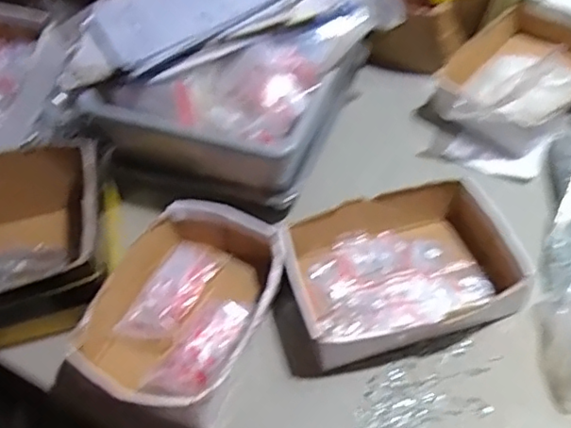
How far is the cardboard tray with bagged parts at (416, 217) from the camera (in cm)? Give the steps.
Opposite edges: (286, 348), (532, 273)
Real size ≈ 29.1 cm
Size in the image = sqrt((532 - 286)^2 + (348 - 273)^2) = 257 px
Focal length ≈ 590 px
Depth = focal length * real size / size in the image = 590 * 29.1 / 257 = 66.8 cm
